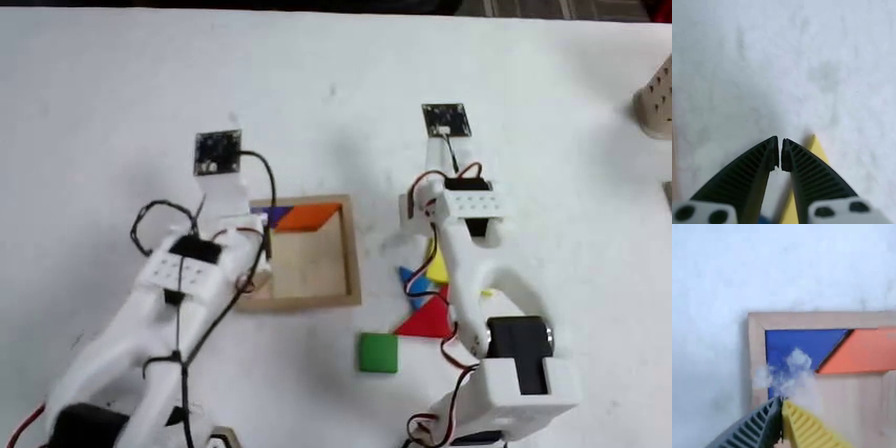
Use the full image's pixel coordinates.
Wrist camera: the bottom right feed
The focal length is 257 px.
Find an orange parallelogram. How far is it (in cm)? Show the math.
Location: (873, 350)
Opposite edges: (873, 328), (874, 373)
Size in pixels = sqrt((874 - 873)^2 + (373 - 328)^2) = 45 px
True size ≈ 2.5 cm
Distance = focal length * true size / size in pixels = 257 * 2.5 / 45 = 14.3 cm
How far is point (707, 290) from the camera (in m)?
0.139
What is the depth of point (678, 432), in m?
0.137
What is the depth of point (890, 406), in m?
0.151
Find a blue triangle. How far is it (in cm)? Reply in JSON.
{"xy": [802, 340], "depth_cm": 14.0}
